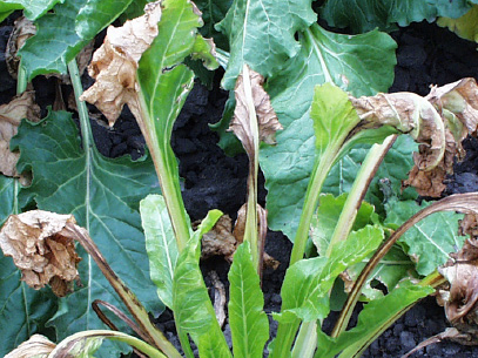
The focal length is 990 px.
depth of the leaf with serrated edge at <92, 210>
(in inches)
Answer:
Around 32 in.
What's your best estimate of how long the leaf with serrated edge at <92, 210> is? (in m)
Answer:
Around 0.21 m.
